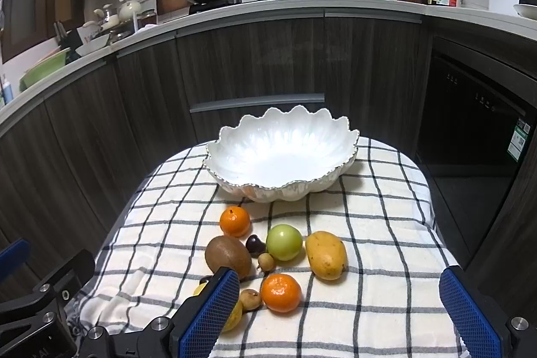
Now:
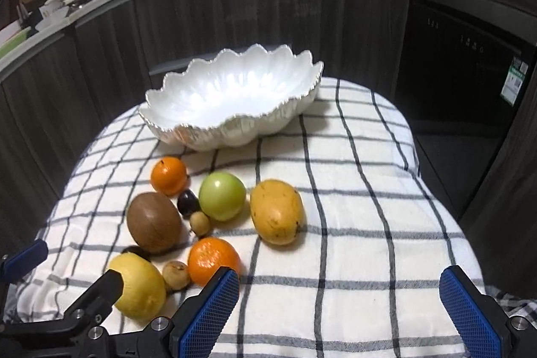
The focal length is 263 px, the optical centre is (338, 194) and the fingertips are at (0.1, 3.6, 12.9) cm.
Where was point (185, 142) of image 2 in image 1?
[249, 195]
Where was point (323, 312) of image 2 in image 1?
[359, 327]
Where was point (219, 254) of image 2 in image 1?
[288, 286]
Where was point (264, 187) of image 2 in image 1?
[317, 238]
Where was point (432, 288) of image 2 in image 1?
[437, 313]
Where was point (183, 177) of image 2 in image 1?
[248, 223]
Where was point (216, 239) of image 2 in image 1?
[282, 274]
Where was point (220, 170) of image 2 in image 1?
[278, 220]
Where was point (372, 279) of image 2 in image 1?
[394, 305]
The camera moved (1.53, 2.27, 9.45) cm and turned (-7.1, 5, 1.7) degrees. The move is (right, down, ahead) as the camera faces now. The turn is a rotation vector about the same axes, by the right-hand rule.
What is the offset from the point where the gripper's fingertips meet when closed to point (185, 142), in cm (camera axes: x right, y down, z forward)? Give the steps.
Match in image 1: (249, 195)
Lens distortion: too large to triangulate
Depth ≈ 27.1 cm
Right of the camera ≈ -18.3 cm
Down from the camera ≈ -6.2 cm
Offset = (right, down, depth) - fingertips = (-18.3, -6.2, 27.1) - (0.1, 3.6, 12.9) = (-18.4, -9.8, 14.2) cm
Would the fingertips close on that exact spot? no
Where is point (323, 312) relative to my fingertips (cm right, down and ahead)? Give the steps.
Match in image 1: (359, 327)
Lens distortion: too large to triangulate
Depth ≈ 19.4 cm
Right of the camera ≈ -1.3 cm
Down from the camera ≈ 9.4 cm
Offset = (right, down, depth) - fingertips = (-1.3, 9.4, 19.4) - (0.1, 3.6, 12.9) = (-1.4, 5.8, 6.5) cm
Would the fingertips close on that exact spot? no
